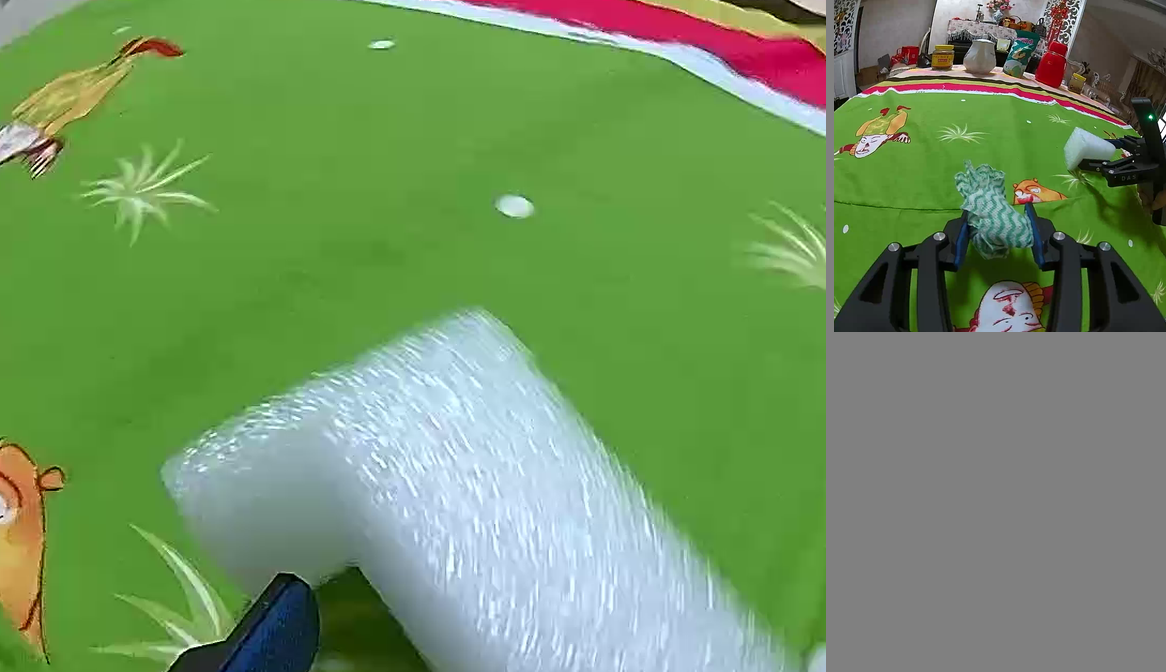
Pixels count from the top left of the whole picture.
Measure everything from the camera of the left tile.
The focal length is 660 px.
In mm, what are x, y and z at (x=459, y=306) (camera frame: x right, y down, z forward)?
(13, -8, 180)

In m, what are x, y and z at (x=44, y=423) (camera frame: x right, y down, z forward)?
(-0.110, 0.022, 0.171)

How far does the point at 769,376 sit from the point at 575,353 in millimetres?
52

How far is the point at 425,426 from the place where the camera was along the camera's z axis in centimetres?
10.1

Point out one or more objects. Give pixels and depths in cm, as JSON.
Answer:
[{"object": "white foam block", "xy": [503, 551], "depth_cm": 8.8}]

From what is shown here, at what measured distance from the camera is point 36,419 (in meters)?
0.173

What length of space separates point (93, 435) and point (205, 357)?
39 mm

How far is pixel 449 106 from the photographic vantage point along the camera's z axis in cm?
25.4

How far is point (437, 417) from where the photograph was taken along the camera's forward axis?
0.333 feet

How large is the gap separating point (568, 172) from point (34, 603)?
0.674 feet

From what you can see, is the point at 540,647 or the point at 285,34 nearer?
the point at 540,647

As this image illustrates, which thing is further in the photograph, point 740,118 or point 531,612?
point 740,118

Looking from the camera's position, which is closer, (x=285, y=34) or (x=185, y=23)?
(x=285, y=34)

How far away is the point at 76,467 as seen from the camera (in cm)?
16.0

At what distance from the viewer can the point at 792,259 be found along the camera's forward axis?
0.593ft

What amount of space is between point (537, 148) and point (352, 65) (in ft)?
0.374

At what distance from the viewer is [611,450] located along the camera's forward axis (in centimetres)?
14.5

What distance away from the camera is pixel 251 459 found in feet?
0.348
